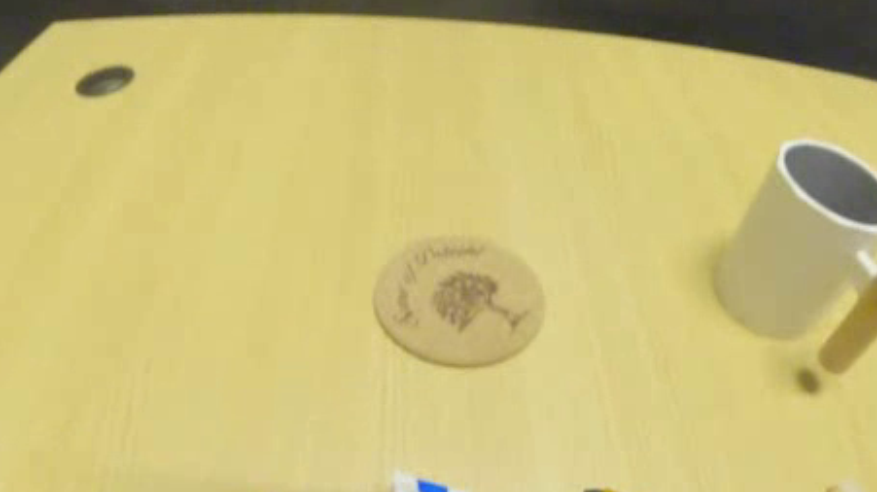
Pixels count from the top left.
Query: Which way should a virtual pan shift the view, left or right, so that the white cup drifts toward the edge?
Result: left
Query: If someone blew on the white cup from the side facing the middle of the photo, which way would it drift in the image, right or left?
Result: right
